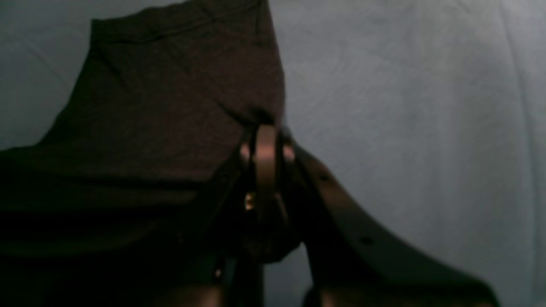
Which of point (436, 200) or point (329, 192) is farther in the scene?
point (436, 200)

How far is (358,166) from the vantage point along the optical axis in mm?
174

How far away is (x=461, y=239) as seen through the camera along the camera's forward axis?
0.158 metres

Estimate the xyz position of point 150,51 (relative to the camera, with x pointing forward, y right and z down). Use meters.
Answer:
(0.198, -0.105, -0.087)

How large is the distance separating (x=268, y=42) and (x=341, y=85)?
0.227ft

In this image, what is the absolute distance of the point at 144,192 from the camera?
0.169 meters

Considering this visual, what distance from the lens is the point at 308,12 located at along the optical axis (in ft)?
0.657

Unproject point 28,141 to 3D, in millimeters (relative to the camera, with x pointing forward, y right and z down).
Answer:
(220, -235, -12)

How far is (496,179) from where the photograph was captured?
0.527 feet

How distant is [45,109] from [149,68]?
4.87 inches

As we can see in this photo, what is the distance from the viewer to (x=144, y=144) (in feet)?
0.597

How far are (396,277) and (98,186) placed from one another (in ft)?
0.660

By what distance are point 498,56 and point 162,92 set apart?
0.264 meters

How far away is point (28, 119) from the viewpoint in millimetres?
225

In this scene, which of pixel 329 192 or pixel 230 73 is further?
pixel 230 73

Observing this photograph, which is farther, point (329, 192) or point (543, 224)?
point (543, 224)

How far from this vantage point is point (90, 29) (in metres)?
0.229

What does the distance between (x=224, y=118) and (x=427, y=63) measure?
6.43 inches

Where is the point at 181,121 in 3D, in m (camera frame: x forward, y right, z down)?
(0.184, -0.073, -0.026)

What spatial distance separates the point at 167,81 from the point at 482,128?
24.4 cm

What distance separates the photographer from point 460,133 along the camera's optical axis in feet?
0.554
